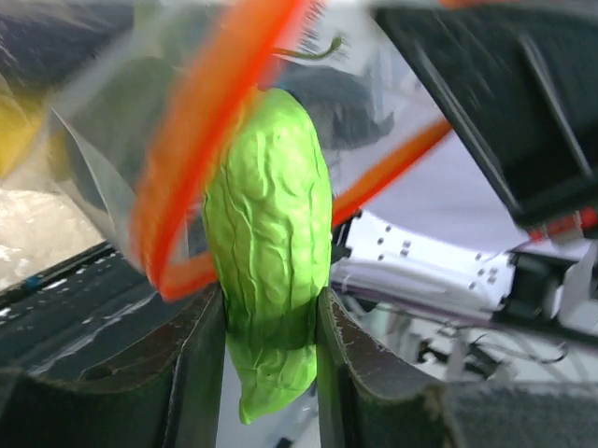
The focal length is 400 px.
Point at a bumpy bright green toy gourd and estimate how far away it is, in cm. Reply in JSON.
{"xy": [269, 253], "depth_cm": 11.8}
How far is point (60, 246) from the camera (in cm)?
33.1
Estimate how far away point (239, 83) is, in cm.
10.6
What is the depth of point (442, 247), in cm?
45.9
